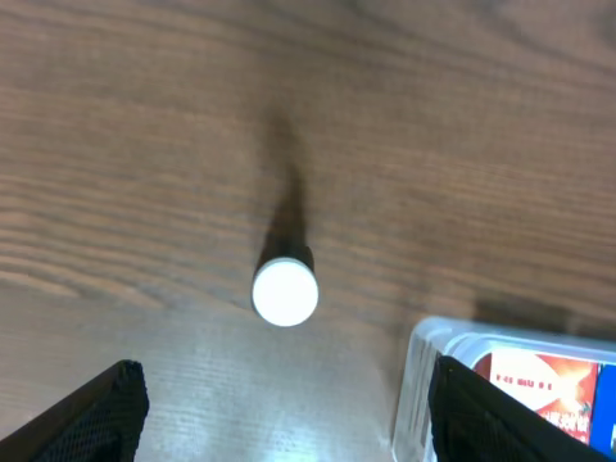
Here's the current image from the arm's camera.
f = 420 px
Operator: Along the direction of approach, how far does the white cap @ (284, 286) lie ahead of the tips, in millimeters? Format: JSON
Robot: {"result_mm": 86}
